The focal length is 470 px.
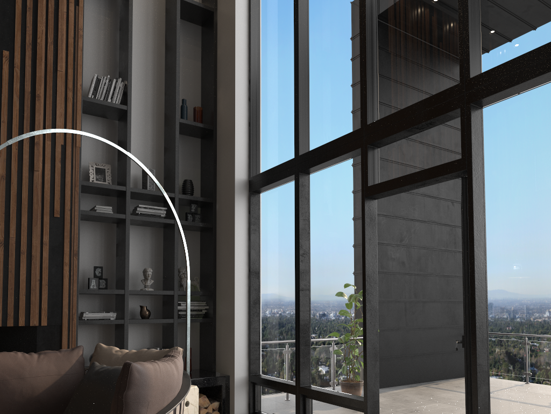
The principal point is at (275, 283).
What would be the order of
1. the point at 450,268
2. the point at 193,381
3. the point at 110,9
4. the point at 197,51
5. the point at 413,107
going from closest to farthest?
the point at 413,107 < the point at 193,381 < the point at 110,9 < the point at 197,51 < the point at 450,268

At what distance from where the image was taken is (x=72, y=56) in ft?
14.1

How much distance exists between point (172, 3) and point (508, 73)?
3988 millimetres

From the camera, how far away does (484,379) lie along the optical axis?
9.05 ft

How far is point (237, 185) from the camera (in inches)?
193

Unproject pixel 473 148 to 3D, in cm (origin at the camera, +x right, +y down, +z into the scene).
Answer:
(118, -80, 280)

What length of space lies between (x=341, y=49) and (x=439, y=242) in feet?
14.5

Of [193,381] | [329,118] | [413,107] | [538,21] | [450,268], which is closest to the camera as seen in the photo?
[538,21]

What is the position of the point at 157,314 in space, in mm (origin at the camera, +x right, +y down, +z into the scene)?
(-1284, 329, 5144)

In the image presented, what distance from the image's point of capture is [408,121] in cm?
319

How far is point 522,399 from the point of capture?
8.54ft

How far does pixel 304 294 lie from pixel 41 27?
3282mm

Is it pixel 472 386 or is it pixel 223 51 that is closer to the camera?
pixel 472 386

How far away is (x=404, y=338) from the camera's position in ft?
23.1

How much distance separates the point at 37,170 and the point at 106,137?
1048mm

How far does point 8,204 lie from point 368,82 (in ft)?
10.2

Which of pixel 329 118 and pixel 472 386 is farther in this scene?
pixel 329 118

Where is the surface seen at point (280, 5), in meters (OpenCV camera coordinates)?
(0.05, -2.81, 4.75)

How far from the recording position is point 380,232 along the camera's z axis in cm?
687

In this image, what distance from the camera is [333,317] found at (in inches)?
155

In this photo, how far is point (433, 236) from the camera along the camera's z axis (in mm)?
7536

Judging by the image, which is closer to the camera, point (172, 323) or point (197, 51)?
point (172, 323)

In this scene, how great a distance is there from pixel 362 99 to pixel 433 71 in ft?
1.86
